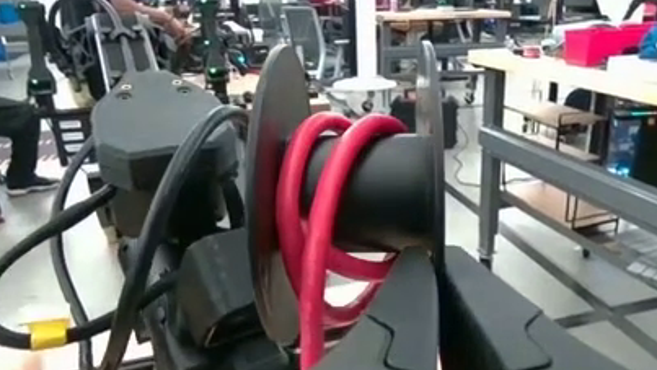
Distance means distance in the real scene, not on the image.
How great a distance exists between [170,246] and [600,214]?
1.76m

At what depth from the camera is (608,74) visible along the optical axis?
132.0 centimetres

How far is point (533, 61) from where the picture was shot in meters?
1.64

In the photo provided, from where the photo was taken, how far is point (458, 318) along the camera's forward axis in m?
0.08

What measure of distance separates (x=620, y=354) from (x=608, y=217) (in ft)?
1.59

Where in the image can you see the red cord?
(323, 230)

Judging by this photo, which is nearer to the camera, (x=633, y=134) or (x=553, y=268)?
(x=553, y=268)

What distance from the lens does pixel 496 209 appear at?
214.2 cm

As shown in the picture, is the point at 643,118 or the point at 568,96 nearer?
the point at 568,96

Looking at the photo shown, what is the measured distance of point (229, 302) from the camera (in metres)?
0.23

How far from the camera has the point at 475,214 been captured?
116.47 inches

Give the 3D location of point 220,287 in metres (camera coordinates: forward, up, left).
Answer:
(0.230, -0.044, 0.045)

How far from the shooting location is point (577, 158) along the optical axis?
1.60 meters

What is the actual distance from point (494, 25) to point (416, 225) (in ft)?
16.96

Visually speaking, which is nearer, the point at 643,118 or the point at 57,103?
the point at 57,103

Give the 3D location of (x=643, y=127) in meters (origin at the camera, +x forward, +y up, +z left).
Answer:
(2.894, 0.333, -1.834)

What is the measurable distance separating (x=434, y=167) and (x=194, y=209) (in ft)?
0.59

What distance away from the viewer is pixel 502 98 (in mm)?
1960
